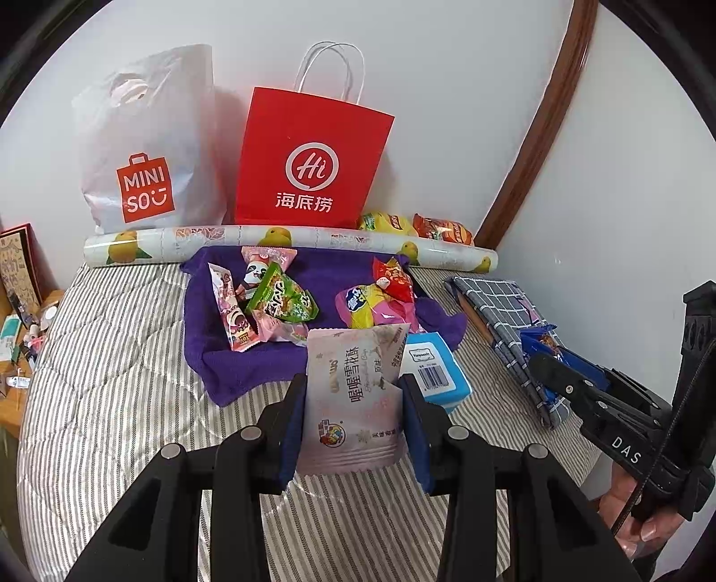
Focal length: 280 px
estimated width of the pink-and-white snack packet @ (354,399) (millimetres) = 37
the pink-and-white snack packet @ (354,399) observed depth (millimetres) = 100
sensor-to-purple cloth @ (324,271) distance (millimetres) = 443
